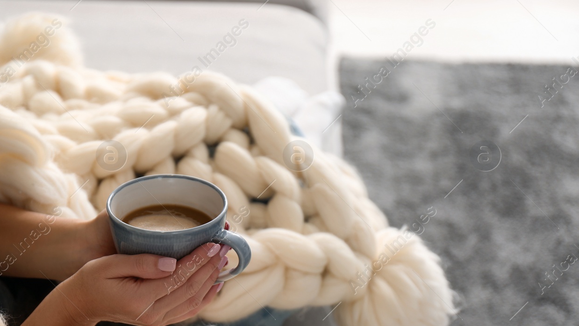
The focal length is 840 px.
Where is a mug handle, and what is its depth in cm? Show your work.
Pixel: (237, 248)
Edge pixels: (230, 230), (235, 276)
Span in the image = sqrt((235 - 230)^2 + (276 - 230)^2) = 46 px
True span: about 3.5 cm
Distance from the camera = focal length * true span / span in the image = 840 * 3.5 / 46 = 63.9 cm
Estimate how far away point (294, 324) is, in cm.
82.0
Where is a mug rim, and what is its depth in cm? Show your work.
Pixel: (165, 175)
Edge pixels: (106, 205), (227, 200)
Span in the image = sqrt((227 - 106)^2 + (205 - 200)^2) = 121 px
True span: about 9.1 cm
Distance from the camera = focal length * true span / span in the image = 840 * 9.1 / 121 = 63.2 cm
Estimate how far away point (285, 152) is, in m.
0.817
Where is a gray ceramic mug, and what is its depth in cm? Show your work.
Pixel: (174, 238)
Edge pixels: (106, 200), (248, 245)
Span in the image = sqrt((248 - 106)^2 + (245 - 200)^2) = 149 px
True span: about 11.6 cm
Distance from the camera = focal length * true span / span in the image = 840 * 11.6 / 149 = 65.4 cm
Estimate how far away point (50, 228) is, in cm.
74.7
